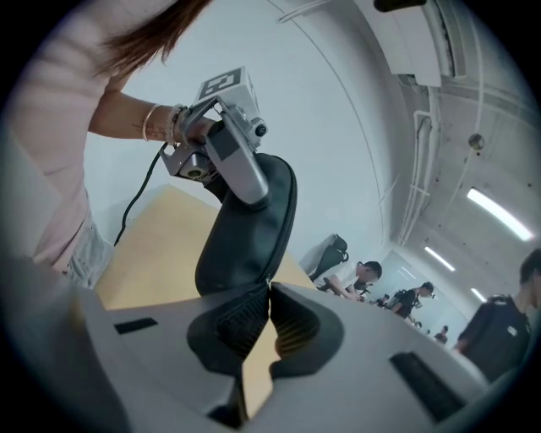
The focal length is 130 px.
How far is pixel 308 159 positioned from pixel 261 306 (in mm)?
959

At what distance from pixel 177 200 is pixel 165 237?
29.2cm

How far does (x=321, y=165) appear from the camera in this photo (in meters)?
0.93

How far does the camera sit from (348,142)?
3.011 feet

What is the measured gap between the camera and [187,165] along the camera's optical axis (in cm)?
12.6

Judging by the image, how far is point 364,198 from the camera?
4.641 ft

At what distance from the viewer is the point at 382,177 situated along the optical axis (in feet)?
4.47

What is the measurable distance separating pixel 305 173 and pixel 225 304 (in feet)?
3.23

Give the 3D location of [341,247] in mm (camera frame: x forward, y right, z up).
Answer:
(1407, 832, -358)

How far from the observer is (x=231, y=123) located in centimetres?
8.5

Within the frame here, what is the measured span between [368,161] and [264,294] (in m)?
1.64

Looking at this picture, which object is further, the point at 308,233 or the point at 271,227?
the point at 308,233

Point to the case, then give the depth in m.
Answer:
[244, 237], 0.101 m

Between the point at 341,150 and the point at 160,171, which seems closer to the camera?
the point at 160,171

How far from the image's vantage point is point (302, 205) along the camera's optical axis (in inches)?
42.74

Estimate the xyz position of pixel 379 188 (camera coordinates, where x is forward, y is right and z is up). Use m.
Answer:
(1.447, 1.488, 0.407)

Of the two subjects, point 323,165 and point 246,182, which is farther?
point 323,165

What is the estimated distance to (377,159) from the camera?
117.5 centimetres
